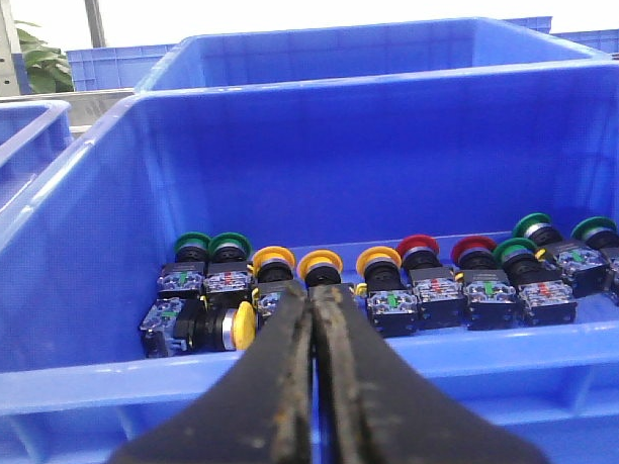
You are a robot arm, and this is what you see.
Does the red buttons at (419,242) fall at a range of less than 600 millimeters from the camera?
Yes

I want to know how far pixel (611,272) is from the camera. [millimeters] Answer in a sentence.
The distance between the lens and pixel (611,272) is 387 millimeters.

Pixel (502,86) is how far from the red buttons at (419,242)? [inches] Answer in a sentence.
The direct distance between the red buttons at (419,242) and pixel (502,86) works out to 5.8 inches.

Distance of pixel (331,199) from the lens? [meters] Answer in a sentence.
From the viewpoint of this photo, pixel (331,199) is 0.454 meters away.

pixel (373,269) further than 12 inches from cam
Yes

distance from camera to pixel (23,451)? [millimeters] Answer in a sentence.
Pixel (23,451) sits 161 millimeters from the camera.

